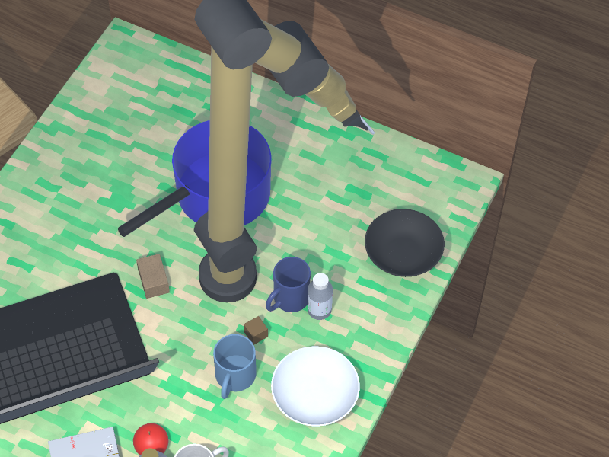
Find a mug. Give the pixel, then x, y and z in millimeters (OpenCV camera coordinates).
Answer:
(290, 285), at (-28, 113, 2901)

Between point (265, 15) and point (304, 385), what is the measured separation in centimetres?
77.9

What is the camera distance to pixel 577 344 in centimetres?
365.6

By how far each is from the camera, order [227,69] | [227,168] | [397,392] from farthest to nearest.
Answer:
[397,392] > [227,168] > [227,69]

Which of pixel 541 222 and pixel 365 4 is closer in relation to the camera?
pixel 365 4

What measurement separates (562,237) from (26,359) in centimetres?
160.9

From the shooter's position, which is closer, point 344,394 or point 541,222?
point 344,394

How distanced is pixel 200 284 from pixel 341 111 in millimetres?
530

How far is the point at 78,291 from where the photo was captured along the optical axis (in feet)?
9.446

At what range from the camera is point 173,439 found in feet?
8.938

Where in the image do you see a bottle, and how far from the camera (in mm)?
(320, 297), 2793 mm

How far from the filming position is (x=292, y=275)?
288.6 centimetres

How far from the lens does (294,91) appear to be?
8.088ft

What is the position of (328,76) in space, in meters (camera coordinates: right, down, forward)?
(0.042, -0.263, 2.518)

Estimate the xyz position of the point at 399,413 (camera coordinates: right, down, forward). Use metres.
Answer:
(0.231, 0.451, 3.550)

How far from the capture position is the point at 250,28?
2.236 m

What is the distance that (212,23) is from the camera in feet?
7.421

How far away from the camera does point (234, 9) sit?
2256 mm

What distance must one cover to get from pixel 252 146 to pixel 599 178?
4.202ft
